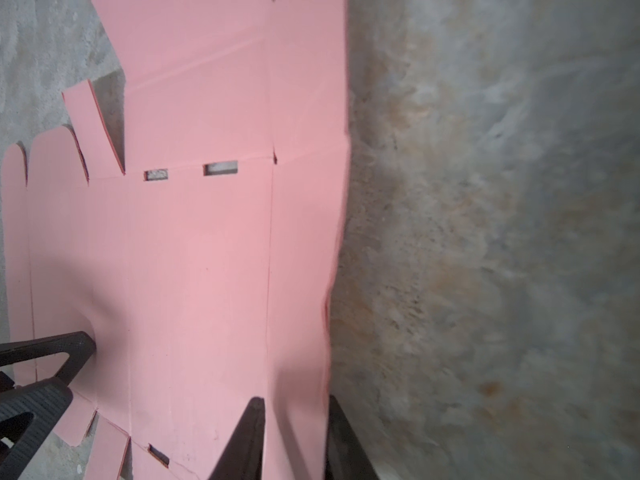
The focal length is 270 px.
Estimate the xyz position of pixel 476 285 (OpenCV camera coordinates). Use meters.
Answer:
(0.043, 0.012, 0.081)

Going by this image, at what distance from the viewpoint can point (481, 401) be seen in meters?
0.081

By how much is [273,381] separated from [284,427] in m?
0.016

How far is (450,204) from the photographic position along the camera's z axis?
84 millimetres

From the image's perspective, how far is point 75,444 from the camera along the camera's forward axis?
17.7 centimetres

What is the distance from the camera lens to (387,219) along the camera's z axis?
3.55 inches

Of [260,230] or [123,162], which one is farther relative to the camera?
[123,162]

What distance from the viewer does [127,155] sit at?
0.459 ft

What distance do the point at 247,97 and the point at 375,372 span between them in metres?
0.106

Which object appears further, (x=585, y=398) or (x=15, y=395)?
(x=15, y=395)

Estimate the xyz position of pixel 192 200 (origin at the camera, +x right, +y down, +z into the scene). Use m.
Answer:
(-0.060, -0.017, 0.120)

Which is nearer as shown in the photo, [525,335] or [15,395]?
[525,335]

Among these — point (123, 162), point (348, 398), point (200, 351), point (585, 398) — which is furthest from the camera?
point (123, 162)

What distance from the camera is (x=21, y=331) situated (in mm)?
212

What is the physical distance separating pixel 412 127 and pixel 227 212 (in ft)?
0.243

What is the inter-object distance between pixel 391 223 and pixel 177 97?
112mm

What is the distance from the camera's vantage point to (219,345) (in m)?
0.114

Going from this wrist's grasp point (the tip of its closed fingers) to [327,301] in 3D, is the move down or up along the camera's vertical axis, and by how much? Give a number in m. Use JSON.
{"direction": "up", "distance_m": 0.036}

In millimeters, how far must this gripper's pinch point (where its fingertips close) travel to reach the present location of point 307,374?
14

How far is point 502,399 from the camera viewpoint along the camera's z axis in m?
0.079

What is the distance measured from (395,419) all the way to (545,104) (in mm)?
92

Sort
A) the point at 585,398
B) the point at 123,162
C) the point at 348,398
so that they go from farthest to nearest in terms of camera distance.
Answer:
the point at 123,162, the point at 348,398, the point at 585,398

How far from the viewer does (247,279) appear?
0.107 metres

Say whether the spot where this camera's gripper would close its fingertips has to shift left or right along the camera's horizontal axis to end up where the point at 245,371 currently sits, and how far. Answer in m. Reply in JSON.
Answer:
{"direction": "left", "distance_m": 0.019}

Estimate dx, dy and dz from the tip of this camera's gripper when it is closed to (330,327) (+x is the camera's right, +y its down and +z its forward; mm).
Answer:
(16, -26, 8)

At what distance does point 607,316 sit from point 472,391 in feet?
0.115

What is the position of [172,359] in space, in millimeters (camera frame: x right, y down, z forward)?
(-76, 58, 128)
